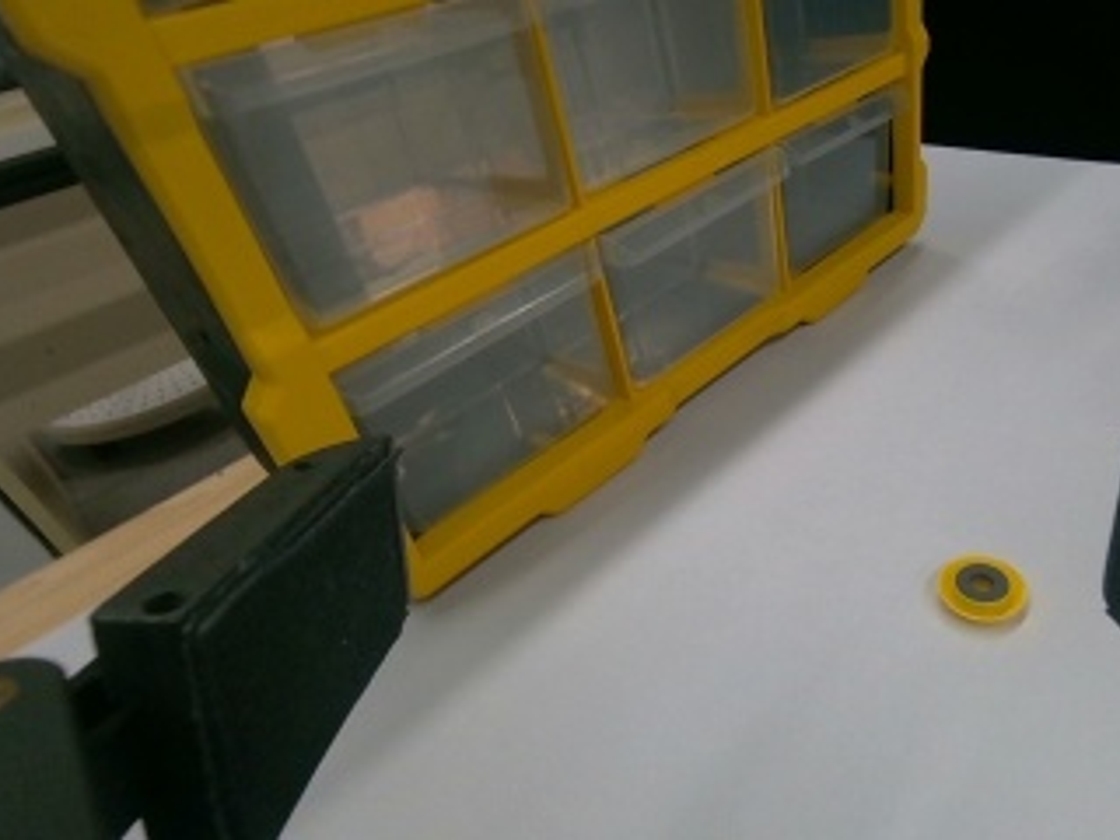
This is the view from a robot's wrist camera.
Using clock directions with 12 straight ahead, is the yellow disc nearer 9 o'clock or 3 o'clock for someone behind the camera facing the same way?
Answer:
3 o'clock.
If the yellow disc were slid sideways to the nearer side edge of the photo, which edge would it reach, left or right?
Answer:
Right.
